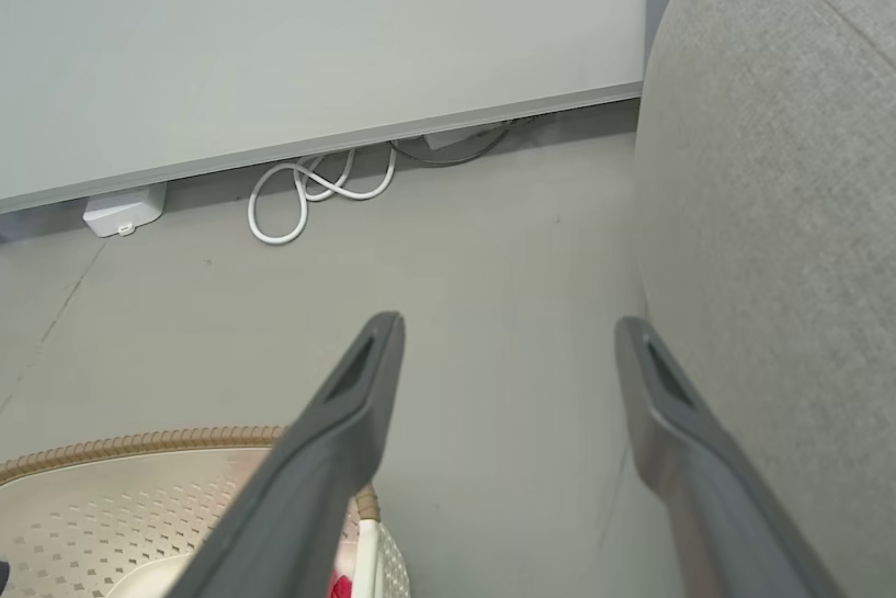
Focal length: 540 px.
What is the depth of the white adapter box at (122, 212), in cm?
66.0
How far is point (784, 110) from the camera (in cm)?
17.2
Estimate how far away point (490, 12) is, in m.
0.541
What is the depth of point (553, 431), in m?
0.448
